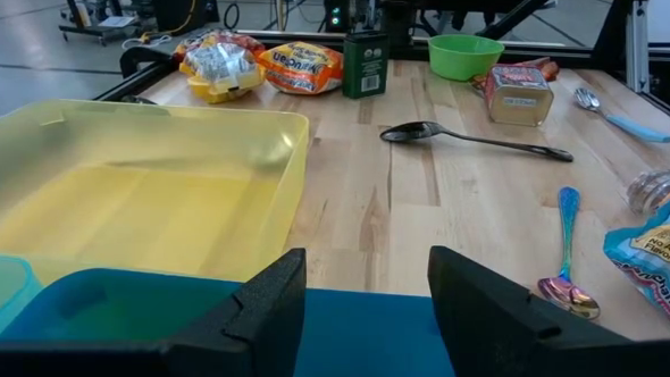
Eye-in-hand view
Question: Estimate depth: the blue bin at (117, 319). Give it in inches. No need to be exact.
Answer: Around 7 in

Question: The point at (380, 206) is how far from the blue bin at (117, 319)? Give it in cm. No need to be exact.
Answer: Around 21 cm

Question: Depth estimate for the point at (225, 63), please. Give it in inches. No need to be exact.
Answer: Around 19 in

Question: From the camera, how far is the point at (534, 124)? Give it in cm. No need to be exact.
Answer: Around 46 cm

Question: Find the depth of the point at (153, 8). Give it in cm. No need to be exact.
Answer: Around 468 cm

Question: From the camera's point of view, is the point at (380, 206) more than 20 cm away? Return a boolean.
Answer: True

